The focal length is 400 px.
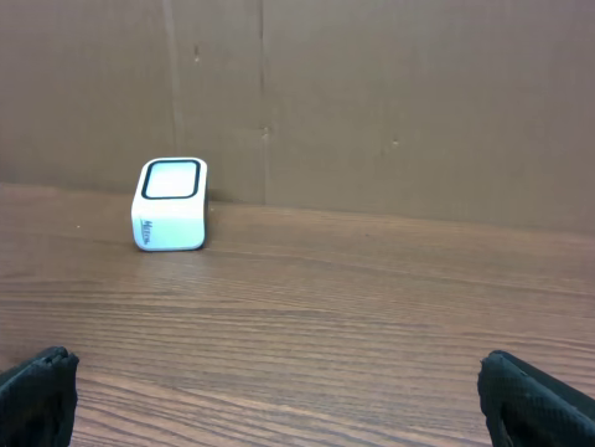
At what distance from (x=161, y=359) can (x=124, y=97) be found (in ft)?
1.49

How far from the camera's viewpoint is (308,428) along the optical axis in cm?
28.7

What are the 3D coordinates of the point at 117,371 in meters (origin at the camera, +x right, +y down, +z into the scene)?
(-0.151, 0.124, 0.331)

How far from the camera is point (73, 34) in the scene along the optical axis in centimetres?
60.4

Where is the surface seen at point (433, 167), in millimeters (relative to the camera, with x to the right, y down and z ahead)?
(194, -81, 581)

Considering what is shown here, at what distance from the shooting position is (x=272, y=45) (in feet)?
1.82

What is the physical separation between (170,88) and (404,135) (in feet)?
1.17

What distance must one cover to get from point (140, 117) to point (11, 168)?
12.02 inches

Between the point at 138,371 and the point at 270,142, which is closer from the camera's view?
the point at 138,371

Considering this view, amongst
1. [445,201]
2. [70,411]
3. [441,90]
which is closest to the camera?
[70,411]

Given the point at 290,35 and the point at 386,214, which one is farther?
the point at 386,214

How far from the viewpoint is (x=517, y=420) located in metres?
0.08

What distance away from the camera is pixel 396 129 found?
57.0 centimetres

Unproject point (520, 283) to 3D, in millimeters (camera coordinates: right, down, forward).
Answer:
(253, 68, 462)

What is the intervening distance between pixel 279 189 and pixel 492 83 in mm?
330

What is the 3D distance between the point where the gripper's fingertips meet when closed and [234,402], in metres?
0.24

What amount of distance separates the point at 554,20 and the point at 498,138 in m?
0.15

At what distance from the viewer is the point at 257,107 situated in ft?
1.95

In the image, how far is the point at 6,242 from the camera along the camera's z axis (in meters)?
0.53

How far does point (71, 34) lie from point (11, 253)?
0.35 metres

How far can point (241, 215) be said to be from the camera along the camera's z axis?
619 millimetres

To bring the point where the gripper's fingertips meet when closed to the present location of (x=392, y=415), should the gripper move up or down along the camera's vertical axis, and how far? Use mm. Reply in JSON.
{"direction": "down", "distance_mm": 108}

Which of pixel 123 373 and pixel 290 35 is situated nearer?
pixel 123 373

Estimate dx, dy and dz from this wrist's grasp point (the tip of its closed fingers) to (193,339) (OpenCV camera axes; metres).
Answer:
(-0.093, 0.072, 0.273)

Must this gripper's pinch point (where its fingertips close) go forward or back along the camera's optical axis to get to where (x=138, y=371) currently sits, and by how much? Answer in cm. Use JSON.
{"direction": "forward", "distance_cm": 23.6}

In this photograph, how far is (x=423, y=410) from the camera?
30.4 cm

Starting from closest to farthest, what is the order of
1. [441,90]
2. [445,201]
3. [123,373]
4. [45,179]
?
[123,373] → [441,90] → [445,201] → [45,179]
